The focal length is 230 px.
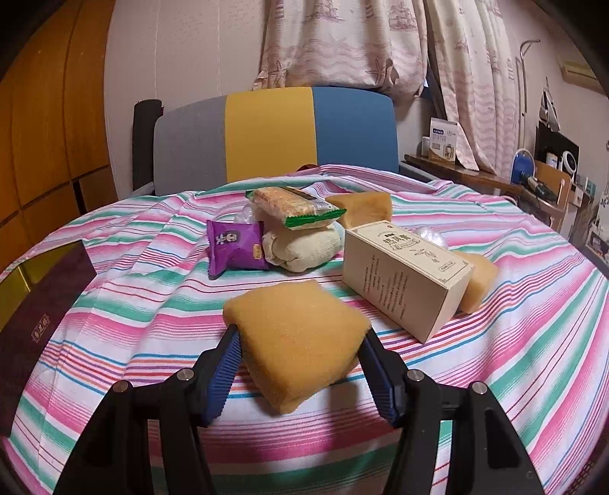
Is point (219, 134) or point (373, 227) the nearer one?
point (373, 227)

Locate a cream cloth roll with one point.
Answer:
(304, 245)

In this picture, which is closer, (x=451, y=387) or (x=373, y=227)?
(x=451, y=387)

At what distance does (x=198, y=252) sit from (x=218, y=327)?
12.6 centimetres

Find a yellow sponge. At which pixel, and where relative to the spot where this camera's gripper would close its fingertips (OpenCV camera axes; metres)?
(297, 338), offset (-0.002, -0.004, -0.029)

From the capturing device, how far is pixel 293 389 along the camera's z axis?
8.5 centimetres

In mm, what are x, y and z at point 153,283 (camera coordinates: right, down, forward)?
(-141, 17, 194)

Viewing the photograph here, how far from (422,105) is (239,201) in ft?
4.308

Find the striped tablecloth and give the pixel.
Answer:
[533, 324]

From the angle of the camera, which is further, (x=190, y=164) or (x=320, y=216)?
(x=190, y=164)

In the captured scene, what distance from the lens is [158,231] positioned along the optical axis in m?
0.326

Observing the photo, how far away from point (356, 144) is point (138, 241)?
0.888 meters

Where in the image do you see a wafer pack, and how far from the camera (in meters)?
(293, 207), 0.191 meters

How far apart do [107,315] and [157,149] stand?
1025mm

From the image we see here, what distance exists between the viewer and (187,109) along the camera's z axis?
2.629ft

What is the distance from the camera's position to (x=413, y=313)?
0.144 meters

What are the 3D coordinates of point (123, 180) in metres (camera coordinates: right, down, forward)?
(-1.119, -0.545, 1.106)

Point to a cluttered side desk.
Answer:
(533, 182)

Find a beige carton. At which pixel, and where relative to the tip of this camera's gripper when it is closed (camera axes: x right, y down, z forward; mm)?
[403,270], offset (68, -34, 15)

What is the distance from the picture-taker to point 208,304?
17.8 centimetres

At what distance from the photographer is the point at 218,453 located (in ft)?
0.271

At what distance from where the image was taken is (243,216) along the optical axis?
25.5 centimetres

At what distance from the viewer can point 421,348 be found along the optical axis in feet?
0.448
